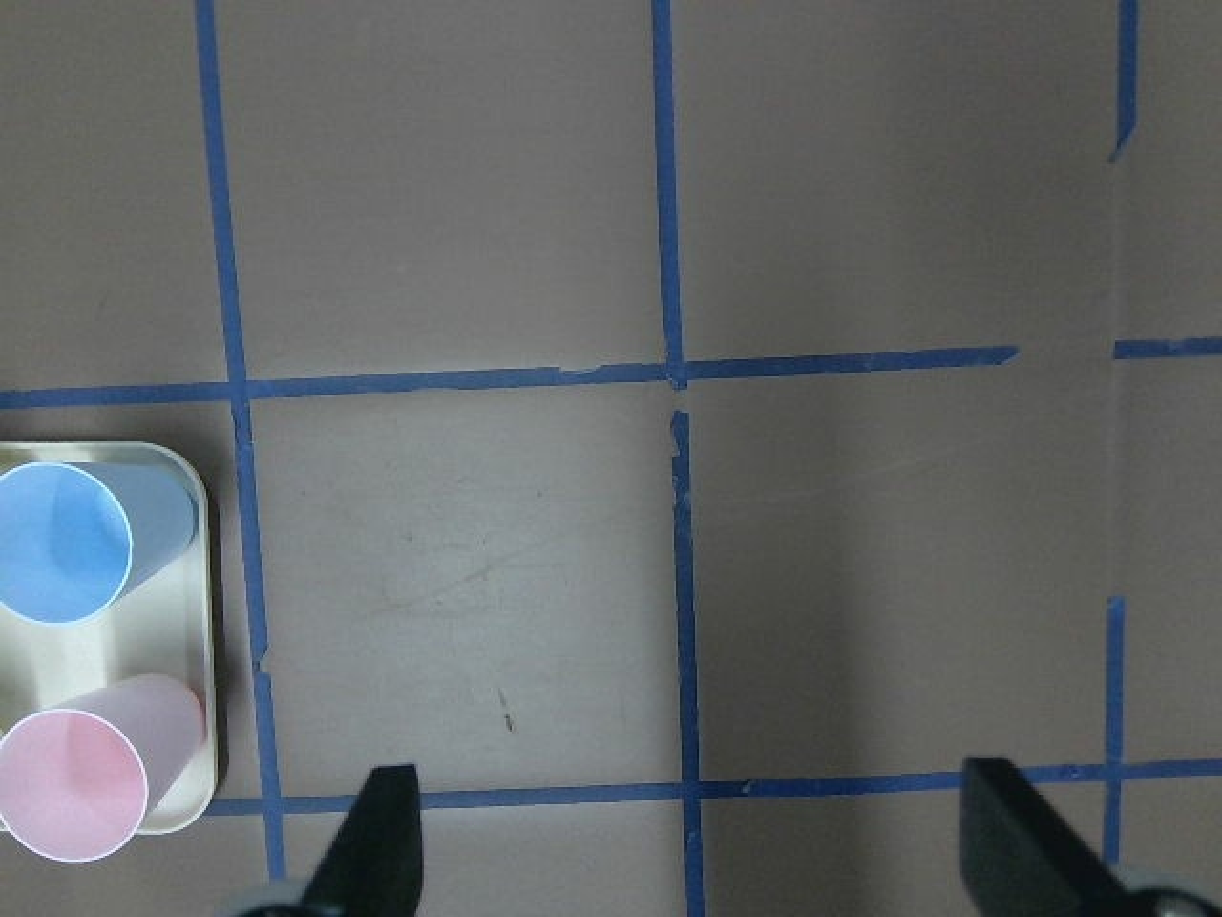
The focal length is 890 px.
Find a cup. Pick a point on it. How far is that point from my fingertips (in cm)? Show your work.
Where the fingertips would meet: at (685, 779), depth: about 16.0 cm
Cup: at (90, 530), depth: about 47.6 cm
Ahead = object depth - fingertip depth = 47.6 - 16.0 = 31.6 cm
Right of the fingertips: about -29.5 cm
Down from the fingertips: about -2.1 cm
Total distance = sqrt(ahead^2 + right^2 + down^2) = sqrt(31.6^2 + (-29.5)^2 + (-2.1)^2) = 43.3 cm
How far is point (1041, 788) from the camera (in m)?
0.51
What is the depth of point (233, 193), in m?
0.48
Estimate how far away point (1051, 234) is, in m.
0.47
